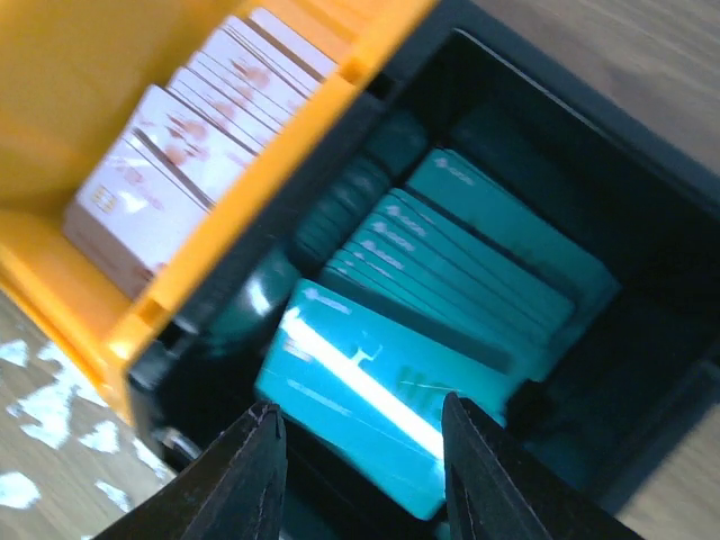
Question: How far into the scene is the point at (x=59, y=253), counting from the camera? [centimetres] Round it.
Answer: 19 cm

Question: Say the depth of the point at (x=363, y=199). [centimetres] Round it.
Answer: 16 cm

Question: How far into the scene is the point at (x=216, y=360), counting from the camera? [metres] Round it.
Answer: 0.15 m

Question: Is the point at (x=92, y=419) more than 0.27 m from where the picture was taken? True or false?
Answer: false

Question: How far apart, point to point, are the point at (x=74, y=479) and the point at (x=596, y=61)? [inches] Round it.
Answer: 12 in

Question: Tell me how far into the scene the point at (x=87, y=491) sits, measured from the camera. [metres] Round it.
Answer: 0.20 m

